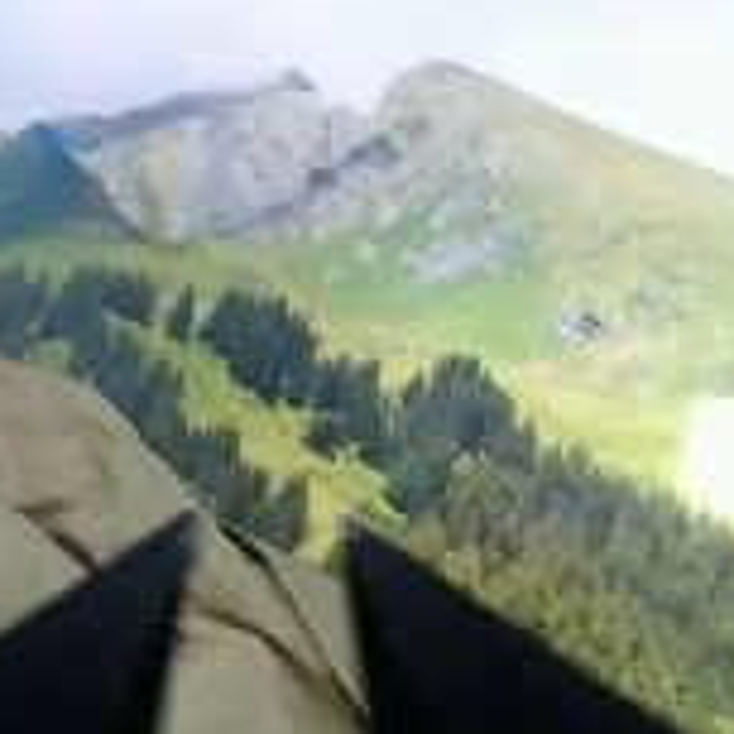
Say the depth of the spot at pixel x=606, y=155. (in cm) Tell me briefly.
Looks like 59.4 centimeters.
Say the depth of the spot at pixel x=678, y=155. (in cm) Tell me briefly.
Looks like 58.2 centimeters.
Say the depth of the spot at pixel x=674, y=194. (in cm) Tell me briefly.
Looks like 57.3 centimeters.
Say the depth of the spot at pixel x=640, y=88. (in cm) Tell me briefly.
Looks like 59.6 centimeters.
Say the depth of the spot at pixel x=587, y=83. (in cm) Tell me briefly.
Looks like 60.7 centimeters.
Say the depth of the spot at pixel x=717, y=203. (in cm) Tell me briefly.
Looks like 56.4 centimeters.
